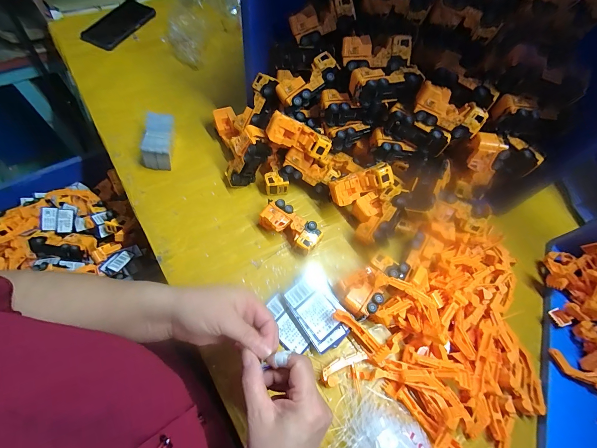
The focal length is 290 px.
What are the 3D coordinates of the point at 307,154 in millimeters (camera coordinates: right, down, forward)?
(13, -111, 457)

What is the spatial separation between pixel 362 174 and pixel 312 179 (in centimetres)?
8.0

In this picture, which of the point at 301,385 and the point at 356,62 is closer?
the point at 301,385

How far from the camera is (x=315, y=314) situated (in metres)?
0.40

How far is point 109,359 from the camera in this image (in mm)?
247

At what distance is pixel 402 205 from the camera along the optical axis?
43.7cm

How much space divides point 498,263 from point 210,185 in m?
0.48

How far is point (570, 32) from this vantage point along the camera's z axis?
1.370ft

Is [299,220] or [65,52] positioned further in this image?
[65,52]

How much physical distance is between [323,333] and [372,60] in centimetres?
39.3

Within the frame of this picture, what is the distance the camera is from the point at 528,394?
38.8 centimetres

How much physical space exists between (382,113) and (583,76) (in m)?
0.24

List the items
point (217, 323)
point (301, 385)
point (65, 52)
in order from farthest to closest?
point (65, 52) → point (217, 323) → point (301, 385)

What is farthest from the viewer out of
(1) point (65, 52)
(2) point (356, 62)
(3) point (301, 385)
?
(1) point (65, 52)

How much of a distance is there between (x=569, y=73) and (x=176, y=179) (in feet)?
1.87

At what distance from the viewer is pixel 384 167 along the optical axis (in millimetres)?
444

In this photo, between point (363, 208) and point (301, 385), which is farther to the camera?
point (363, 208)

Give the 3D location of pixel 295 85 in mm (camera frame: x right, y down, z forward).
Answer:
(-6, -208, 433)

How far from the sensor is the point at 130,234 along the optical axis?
594mm

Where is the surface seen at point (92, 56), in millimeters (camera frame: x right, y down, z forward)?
(-416, -337, 567)

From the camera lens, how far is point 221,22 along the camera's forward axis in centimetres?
67.0

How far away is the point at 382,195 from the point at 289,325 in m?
0.24

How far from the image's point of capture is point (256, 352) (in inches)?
11.08
